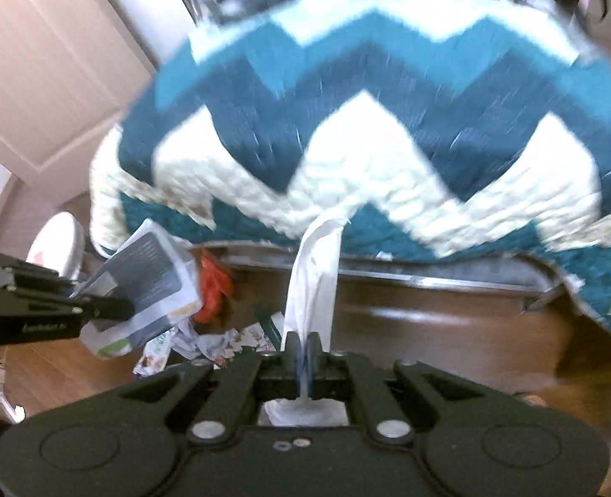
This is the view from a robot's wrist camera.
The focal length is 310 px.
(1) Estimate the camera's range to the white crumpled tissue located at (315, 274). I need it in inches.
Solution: 5.9 inches
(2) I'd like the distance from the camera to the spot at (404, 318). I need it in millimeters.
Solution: 512 millimeters
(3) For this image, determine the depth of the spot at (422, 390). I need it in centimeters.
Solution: 6.9 centimeters
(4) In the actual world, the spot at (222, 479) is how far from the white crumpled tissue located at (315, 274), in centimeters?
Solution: 11.4 centimeters
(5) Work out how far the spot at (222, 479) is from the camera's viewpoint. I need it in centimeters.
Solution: 4.1 centimeters
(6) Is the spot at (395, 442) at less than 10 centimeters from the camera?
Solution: yes
